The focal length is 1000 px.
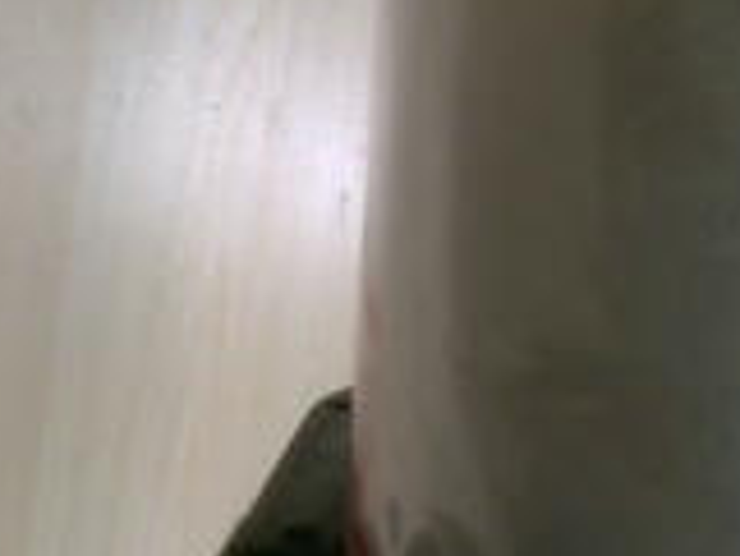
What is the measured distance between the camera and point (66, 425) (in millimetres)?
248

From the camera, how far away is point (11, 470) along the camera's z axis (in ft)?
0.770

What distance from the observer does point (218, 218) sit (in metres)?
0.294

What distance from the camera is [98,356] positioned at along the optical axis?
0.837 ft

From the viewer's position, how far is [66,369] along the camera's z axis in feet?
0.803

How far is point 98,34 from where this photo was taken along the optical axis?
24.1 centimetres

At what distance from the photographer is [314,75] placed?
1.080 ft

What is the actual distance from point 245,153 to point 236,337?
0.177 feet

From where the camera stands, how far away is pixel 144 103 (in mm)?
260

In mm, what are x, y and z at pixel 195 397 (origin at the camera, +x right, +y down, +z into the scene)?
(-48, 35, 293)

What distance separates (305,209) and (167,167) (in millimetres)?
74

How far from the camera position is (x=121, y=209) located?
25.6cm

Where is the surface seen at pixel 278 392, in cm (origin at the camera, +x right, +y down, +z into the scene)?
(-2.9, 3.8, 33.5)

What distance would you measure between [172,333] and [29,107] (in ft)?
0.250

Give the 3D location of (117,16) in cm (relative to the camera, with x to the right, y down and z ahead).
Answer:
(-5.5, -5.8, 24.5)
